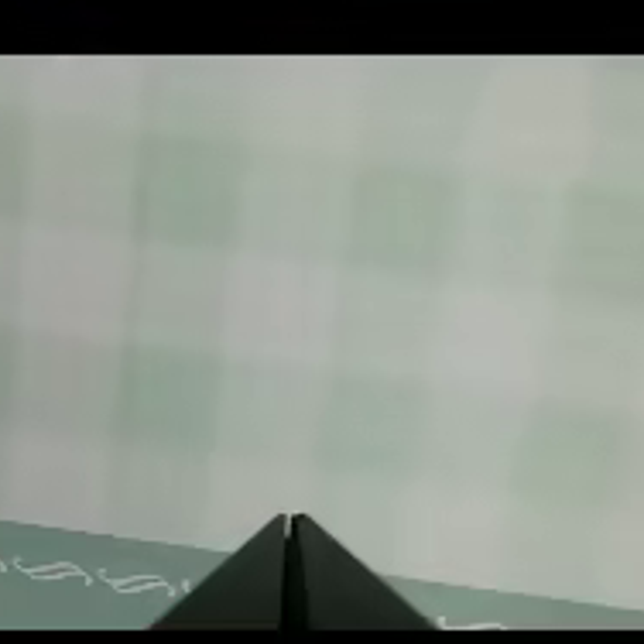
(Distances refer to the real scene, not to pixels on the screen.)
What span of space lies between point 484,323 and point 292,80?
4.65 inches

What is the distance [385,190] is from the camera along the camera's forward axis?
30.5cm

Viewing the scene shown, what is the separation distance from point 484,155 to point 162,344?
0.143 m

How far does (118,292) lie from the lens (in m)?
0.309

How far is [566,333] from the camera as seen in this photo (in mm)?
316

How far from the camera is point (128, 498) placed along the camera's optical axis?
12.69 inches

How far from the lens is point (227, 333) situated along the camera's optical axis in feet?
1.026

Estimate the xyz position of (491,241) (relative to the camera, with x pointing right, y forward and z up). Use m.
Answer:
(0.065, 0.310, 0.031)

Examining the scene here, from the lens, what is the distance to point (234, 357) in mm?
314

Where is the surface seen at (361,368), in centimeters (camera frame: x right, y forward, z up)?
(1.6, 31.7, -1.9)

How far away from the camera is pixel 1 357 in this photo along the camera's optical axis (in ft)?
1.024

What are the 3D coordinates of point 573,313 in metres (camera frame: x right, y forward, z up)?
(0.098, 0.315, 0.003)

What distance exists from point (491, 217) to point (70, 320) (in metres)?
0.170

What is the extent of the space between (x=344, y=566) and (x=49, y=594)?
0.722ft

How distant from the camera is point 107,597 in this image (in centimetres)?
32.7

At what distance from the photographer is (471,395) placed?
1.048ft

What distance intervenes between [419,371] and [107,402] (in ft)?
0.418

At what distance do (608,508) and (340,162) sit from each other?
179 millimetres
